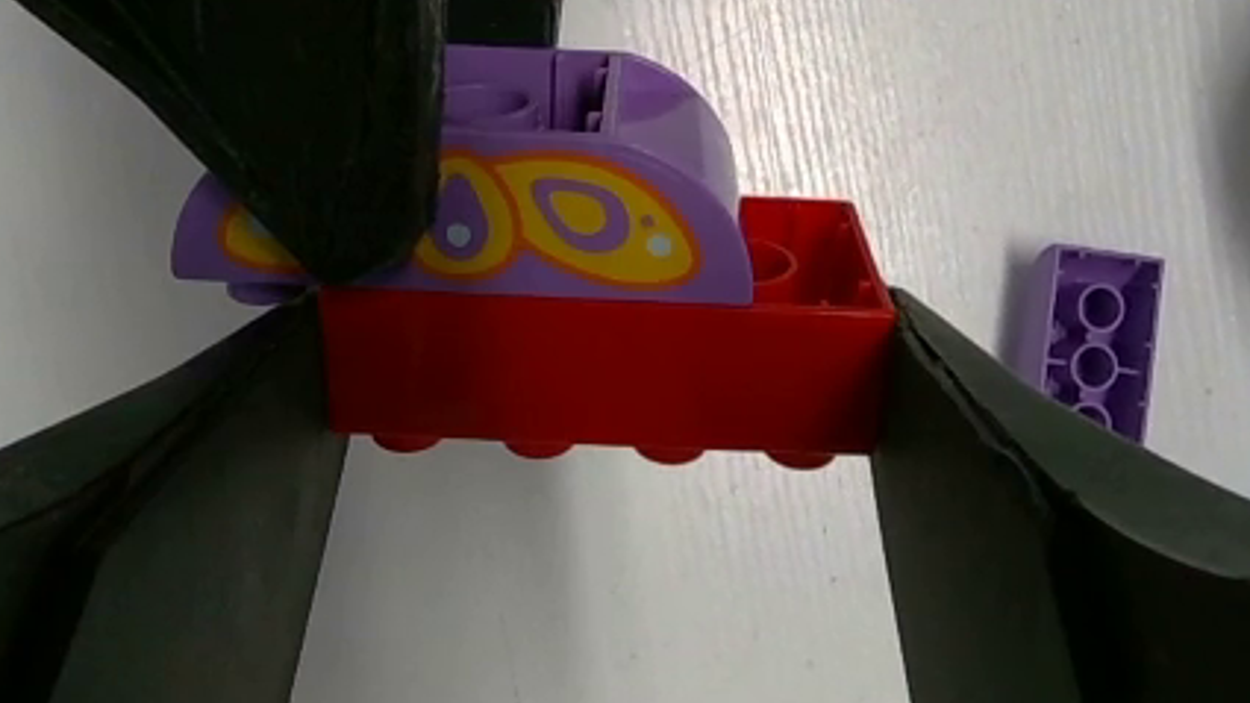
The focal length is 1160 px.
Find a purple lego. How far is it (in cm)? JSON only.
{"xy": [1092, 301], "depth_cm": 31.9}
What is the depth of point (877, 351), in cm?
13.0
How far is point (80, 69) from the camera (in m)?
0.310
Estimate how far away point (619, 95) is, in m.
0.136
